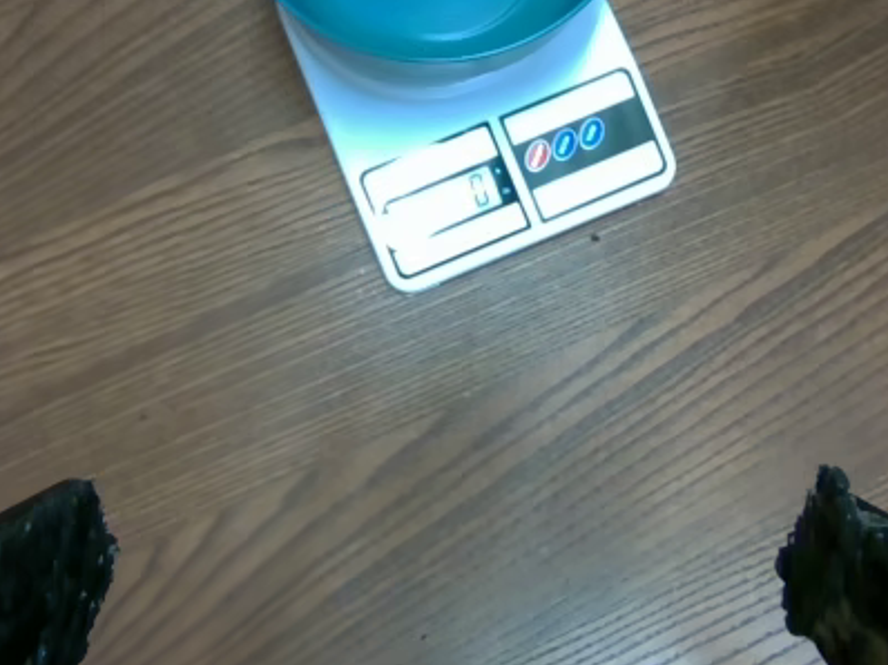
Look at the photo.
Would the hand remain short of the white scale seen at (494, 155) following a 20 in forward move along its axis?
No
Horizontally speaking, is the white scale right of the tool tip?
Yes
